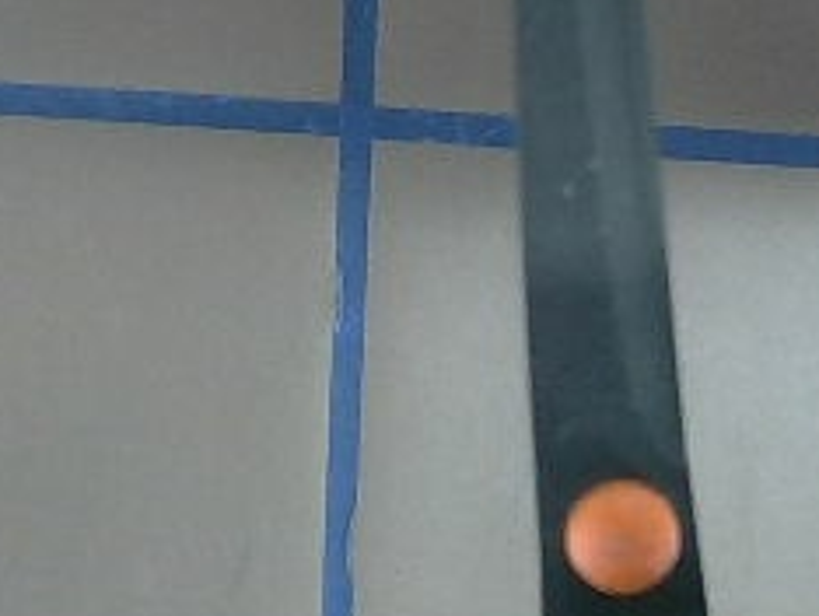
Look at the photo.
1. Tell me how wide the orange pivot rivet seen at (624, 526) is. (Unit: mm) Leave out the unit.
11
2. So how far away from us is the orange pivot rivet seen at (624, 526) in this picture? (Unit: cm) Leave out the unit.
14.8
